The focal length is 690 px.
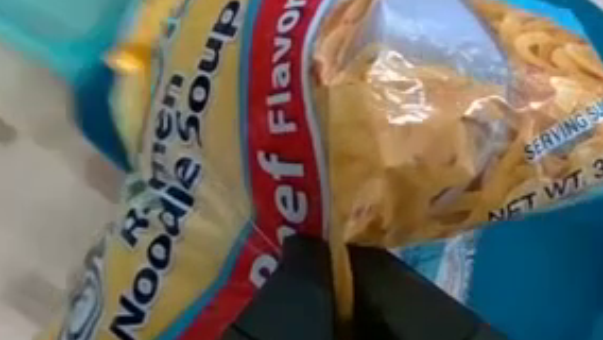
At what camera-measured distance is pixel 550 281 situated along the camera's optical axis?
0.337 meters

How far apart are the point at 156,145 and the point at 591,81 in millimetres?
74

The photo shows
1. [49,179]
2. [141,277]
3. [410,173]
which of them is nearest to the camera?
[410,173]

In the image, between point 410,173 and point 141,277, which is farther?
point 141,277

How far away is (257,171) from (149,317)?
0.037 meters

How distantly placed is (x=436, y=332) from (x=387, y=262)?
0.022 m

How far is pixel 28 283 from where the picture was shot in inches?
12.00

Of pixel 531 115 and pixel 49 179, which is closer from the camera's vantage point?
pixel 531 115

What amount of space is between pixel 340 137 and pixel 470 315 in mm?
29

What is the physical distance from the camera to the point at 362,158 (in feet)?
0.305

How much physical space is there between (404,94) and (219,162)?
3.6 centimetres

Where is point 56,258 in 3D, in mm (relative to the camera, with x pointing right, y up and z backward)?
(-111, -40, -309)

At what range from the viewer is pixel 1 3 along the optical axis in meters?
0.332

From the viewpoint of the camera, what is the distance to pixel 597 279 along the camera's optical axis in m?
0.341

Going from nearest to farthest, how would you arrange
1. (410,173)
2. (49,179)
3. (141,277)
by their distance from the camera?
(410,173) → (141,277) → (49,179)

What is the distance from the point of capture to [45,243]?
0.310 m

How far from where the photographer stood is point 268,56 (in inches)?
4.26

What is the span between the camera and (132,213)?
129 mm

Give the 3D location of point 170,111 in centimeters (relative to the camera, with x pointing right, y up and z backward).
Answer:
(-2.4, 1.1, -12.5)

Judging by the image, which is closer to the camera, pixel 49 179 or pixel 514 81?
pixel 514 81

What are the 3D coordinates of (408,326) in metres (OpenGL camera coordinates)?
(0.012, -0.017, -0.078)

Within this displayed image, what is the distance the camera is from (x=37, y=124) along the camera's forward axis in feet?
1.054

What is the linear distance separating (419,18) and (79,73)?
261 millimetres
